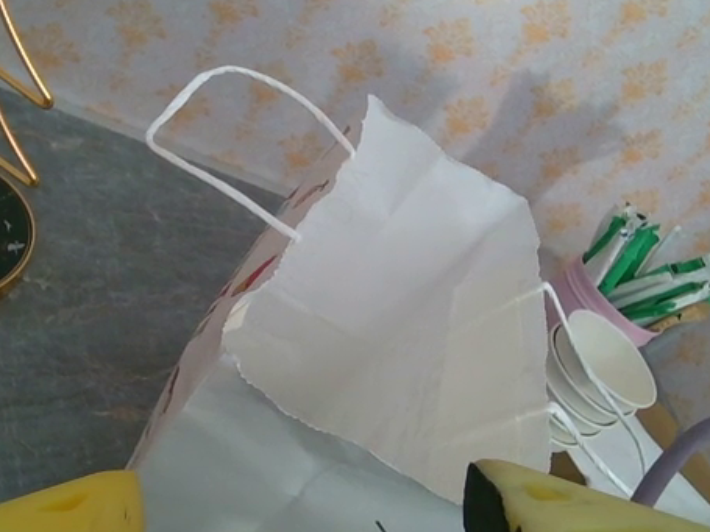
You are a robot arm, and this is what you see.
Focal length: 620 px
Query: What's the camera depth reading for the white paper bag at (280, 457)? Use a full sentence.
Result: The white paper bag lies at roughly 204 mm from the camera.
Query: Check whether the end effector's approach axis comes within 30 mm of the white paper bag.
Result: no
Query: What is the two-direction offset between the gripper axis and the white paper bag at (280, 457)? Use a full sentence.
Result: The sideways and vertical offset from the gripper's axis to the white paper bag at (280, 457) is 10 mm to the left and 74 mm down.
